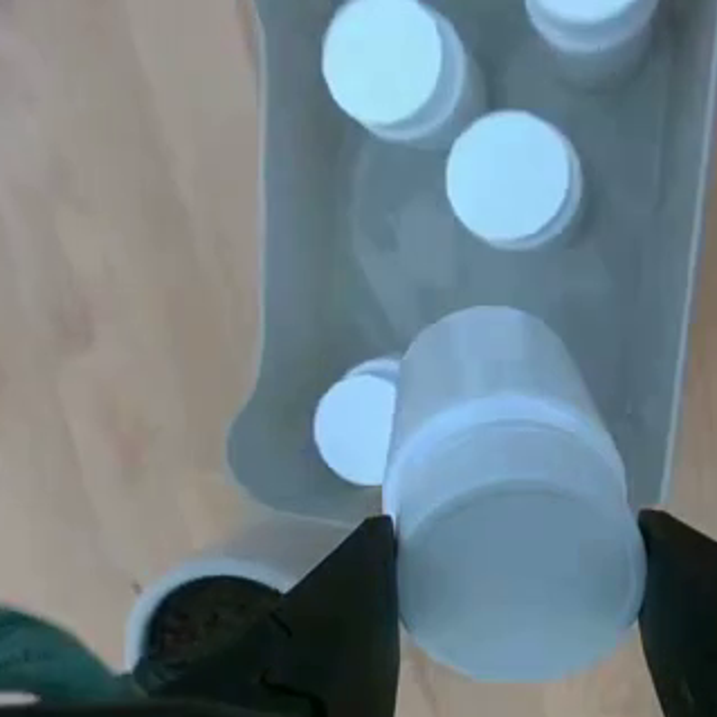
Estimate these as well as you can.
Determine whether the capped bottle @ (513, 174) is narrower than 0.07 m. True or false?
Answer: True
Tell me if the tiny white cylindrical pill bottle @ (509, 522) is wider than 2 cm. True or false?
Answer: True
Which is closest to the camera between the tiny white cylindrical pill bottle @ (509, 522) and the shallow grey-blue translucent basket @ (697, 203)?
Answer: The tiny white cylindrical pill bottle sits closer.
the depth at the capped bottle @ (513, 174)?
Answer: Close to 21 cm.
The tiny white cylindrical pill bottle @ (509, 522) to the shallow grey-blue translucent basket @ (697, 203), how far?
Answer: Roughly 14 cm in a straight line.
